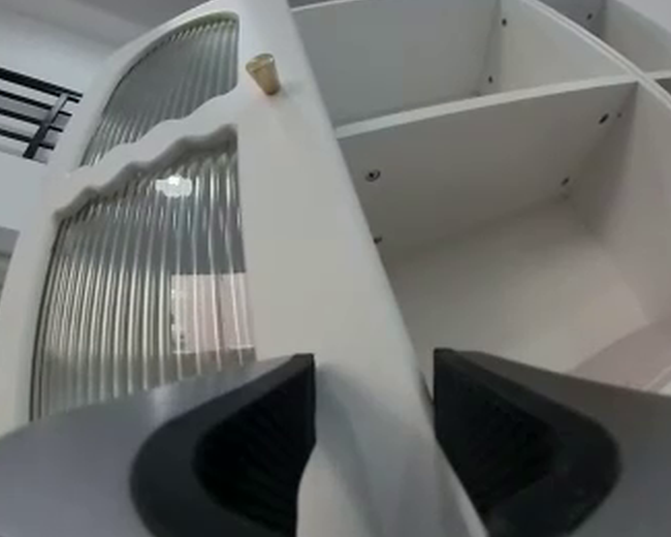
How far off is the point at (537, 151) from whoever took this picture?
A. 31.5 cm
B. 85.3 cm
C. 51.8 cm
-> A
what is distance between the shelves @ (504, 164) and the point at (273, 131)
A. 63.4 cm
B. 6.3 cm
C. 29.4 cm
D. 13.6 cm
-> C
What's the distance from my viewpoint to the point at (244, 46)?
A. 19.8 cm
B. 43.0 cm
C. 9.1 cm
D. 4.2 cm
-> A
